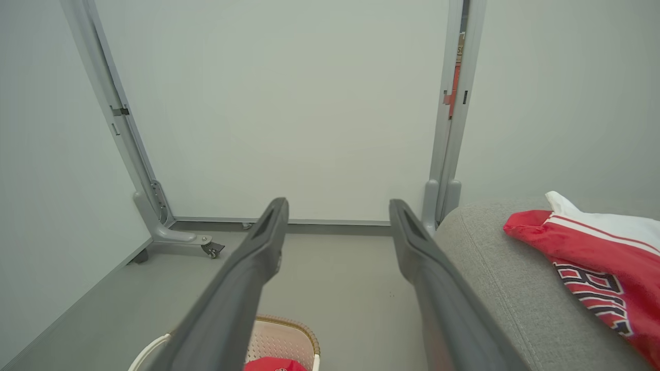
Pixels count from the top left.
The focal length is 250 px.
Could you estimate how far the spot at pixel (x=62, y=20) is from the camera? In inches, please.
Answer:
It's about 22.3 inches away.
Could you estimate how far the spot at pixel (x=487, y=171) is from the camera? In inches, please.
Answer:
It's about 29.4 inches away.
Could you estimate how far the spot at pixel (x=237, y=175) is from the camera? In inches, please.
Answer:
It's about 34.0 inches away.
